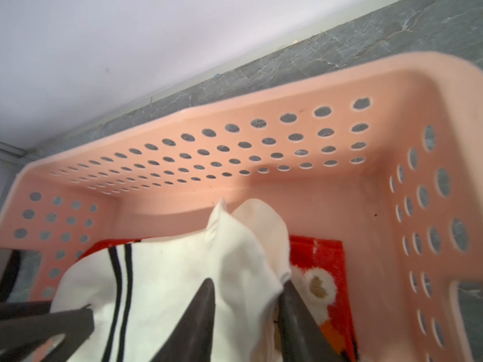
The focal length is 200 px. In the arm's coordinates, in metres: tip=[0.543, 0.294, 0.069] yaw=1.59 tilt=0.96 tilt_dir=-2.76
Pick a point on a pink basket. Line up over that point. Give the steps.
Pink basket: pixel (381, 152)
Where the gripper would land: (275, 286)
Error right in the image ≈ 0.069 m
Error up in the image ≈ 0.064 m
Image right, in the arm's axes = (cos(yaw), sin(yaw)) = (cos(1.59), sin(1.59)) = (-0.019, 1.000)
Image up, in the arm's axes = (-sin(yaw), cos(yaw)) = (-1.000, -0.019)
Move = error right · image right + error up · image up = 0.069 · (-0.019, 1.000) + 0.064 · (-1.000, -0.019) = (-0.065, 0.068) m
Target = tip + move = (0.543, 0.294) + (-0.065, 0.068) = (0.478, 0.362) m
Length of the move = √((-0.065)² + 0.068²) = 0.094 m
Lined up to begin with (within 0.02 m)? 0.094 ≥ 0.02, so no
